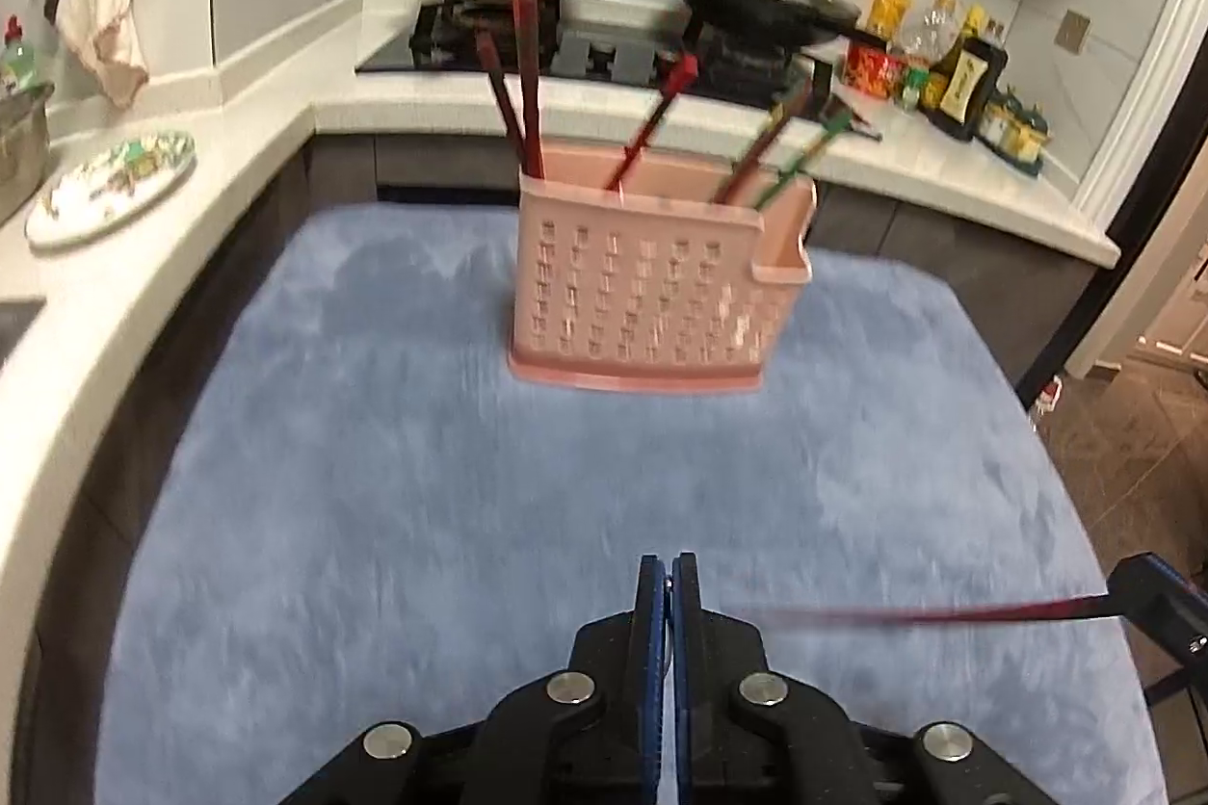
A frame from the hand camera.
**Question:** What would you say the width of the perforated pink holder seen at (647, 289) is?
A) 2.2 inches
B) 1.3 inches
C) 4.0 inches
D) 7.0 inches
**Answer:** D) 7.0 inches

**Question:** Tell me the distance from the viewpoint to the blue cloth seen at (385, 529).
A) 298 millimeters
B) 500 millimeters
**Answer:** A) 298 millimeters

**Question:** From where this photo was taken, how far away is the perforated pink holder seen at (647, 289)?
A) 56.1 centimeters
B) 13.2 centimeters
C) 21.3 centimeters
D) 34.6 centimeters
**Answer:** D) 34.6 centimeters

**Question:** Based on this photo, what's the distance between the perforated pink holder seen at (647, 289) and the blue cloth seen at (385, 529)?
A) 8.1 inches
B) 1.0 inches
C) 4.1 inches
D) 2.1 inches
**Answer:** A) 8.1 inches

